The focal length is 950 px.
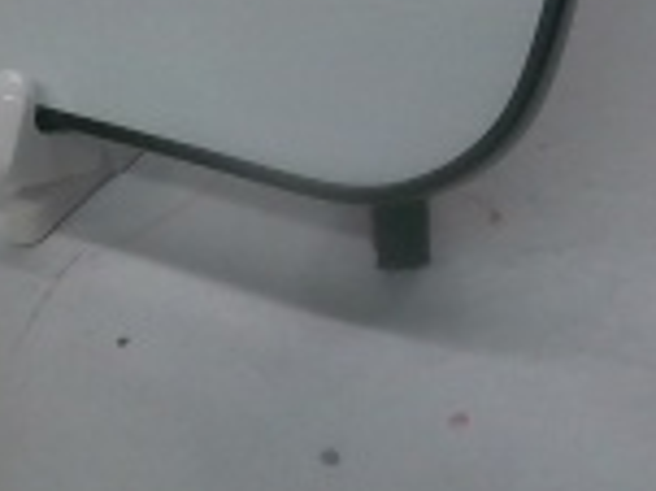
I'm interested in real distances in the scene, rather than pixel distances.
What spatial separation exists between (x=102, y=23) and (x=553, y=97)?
0.349 feet

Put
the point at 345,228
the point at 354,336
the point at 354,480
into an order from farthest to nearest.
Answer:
the point at 345,228
the point at 354,336
the point at 354,480

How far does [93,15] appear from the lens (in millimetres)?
176

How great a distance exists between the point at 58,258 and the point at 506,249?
0.090 meters

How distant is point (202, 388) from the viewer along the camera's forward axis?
0.166m

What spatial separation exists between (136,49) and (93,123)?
16 millimetres

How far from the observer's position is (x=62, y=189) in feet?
0.654

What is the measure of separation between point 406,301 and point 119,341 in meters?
0.054

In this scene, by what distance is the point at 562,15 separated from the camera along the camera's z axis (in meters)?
0.151

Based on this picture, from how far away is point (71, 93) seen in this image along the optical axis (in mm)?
179

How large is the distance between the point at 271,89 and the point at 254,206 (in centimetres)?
4.1

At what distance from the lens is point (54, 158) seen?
19.0cm

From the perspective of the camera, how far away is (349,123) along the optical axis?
160mm

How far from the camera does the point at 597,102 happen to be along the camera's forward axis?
221mm

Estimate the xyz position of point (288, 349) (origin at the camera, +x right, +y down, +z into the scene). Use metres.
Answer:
(-0.007, 0.019, 0.172)

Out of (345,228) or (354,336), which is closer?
(354,336)

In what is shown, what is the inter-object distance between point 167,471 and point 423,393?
45mm

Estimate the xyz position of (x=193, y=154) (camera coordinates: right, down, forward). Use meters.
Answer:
(-0.025, -0.017, 0.170)

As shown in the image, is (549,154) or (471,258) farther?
(549,154)

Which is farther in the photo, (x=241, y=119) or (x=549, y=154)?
(x=549, y=154)

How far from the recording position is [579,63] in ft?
0.765

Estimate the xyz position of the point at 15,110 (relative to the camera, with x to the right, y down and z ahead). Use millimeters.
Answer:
(-60, -26, 178)

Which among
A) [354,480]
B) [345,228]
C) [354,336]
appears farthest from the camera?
[345,228]
